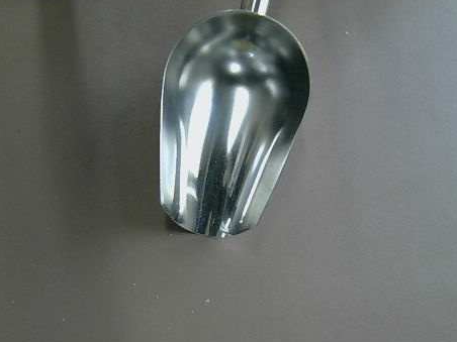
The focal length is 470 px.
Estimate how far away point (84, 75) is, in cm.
34.2
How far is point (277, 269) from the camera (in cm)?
33.8
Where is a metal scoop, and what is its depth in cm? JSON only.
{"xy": [236, 77], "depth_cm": 32.2}
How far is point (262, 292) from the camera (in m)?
0.336
